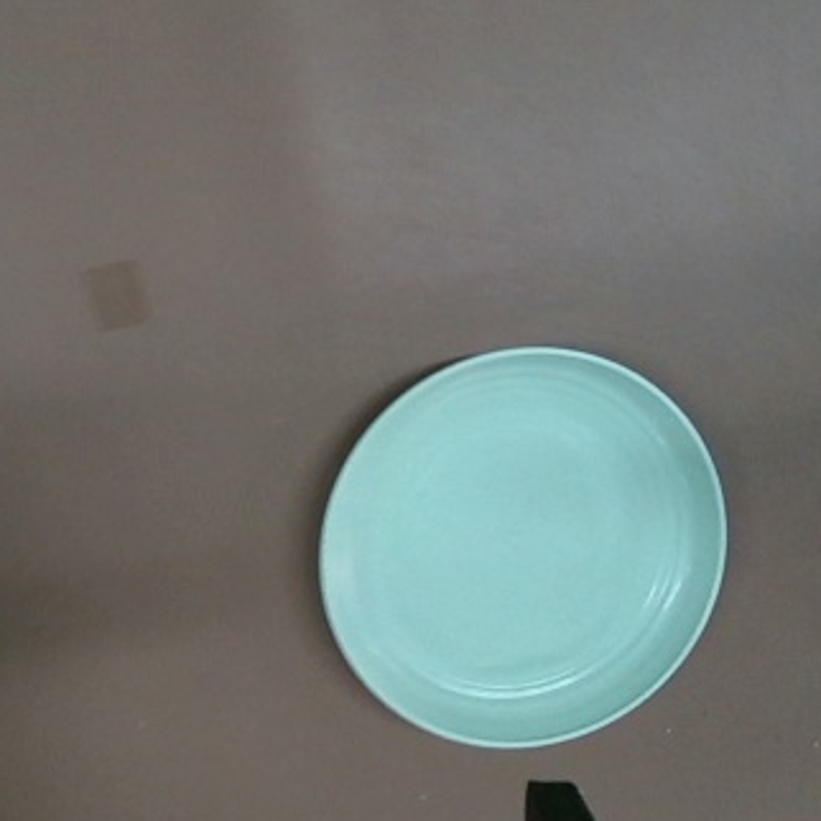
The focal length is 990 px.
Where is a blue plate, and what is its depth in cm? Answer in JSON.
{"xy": [523, 531], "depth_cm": 49.1}
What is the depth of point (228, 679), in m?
0.498
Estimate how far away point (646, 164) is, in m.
0.473
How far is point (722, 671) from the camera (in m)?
0.520
